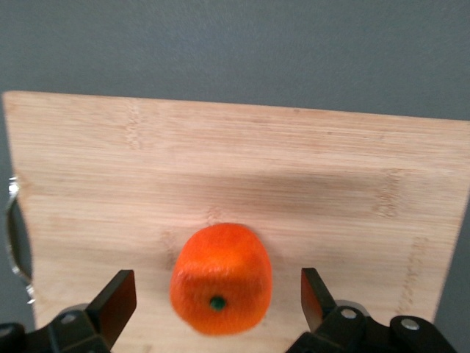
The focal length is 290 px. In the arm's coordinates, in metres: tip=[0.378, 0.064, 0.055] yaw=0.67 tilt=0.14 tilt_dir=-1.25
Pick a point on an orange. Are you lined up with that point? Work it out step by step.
Orange: at (221, 279)
Going straight down, the gripper lands at: (219, 286)
Offset right in the picture ≈ 0.001 m
Offset up in the picture ≈ 0.004 m
Picture right, in the arm's axes = (cos(yaw), sin(yaw)) = (cos(0.67), sin(0.67)) = (0.784, 0.621)
Picture up, in the arm's axes = (-sin(yaw), cos(yaw)) = (-0.621, 0.784)
Move = offset right × picture right + offset up × picture up = 0.001 × (0.784, 0.621) + 0.004 × (-0.621, 0.784) = (-0.002, 0.004) m
Goal = tip + move = (0.378, 0.064) + (-0.002, 0.004) = (0.376, 0.068) m
Length of the move = √((-0.002)² + 0.004²) = 0.004 m
Lined up (within 0.02 m)? 0.004 < 0.02, so yes
